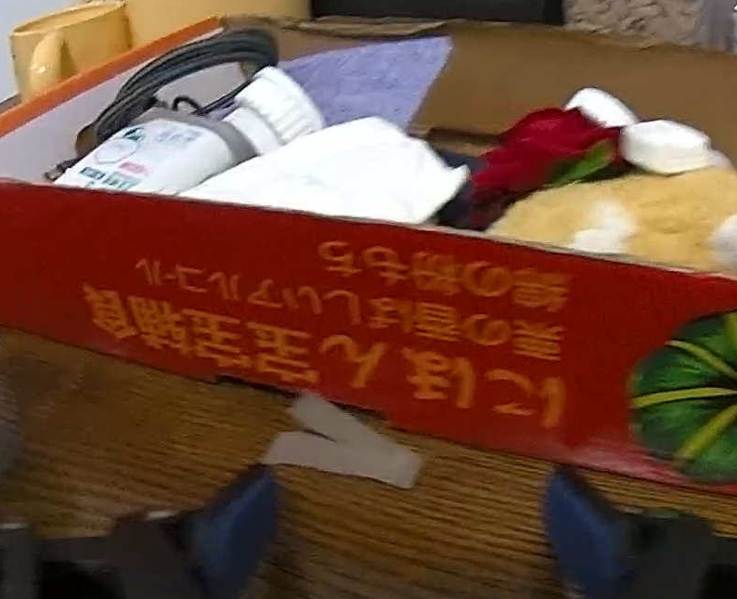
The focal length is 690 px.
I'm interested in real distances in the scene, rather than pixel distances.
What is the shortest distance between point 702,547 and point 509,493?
0.101 m

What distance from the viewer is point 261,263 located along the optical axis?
0.579 ft

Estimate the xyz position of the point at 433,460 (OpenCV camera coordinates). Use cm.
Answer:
(1.8, 4.5, 18.8)

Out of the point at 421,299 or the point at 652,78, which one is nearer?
the point at 421,299

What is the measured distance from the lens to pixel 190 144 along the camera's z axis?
0.246 metres

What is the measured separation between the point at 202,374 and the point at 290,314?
0.051 meters

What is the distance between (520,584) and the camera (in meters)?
0.153

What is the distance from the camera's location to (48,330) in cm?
24.2

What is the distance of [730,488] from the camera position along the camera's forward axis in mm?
163

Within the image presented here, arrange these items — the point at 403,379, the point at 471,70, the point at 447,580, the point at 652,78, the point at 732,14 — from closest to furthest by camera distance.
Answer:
the point at 447,580 → the point at 403,379 → the point at 652,78 → the point at 471,70 → the point at 732,14

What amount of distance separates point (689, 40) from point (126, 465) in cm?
43.8

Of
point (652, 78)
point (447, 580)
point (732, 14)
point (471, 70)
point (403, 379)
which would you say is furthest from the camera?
point (732, 14)

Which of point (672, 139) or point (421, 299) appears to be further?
point (672, 139)

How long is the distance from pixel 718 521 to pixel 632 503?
25 millimetres

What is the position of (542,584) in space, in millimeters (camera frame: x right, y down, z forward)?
(41, 69, 152)

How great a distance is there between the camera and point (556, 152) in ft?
0.697

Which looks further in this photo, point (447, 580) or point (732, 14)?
point (732, 14)

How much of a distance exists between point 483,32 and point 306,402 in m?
0.235

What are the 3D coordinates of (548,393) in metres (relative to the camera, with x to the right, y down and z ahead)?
(0.045, 0.023, 0.167)

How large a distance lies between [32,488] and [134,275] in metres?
0.072

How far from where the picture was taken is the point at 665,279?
0.137m

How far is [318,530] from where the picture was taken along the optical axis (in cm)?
17.1

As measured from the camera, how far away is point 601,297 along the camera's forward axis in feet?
0.476
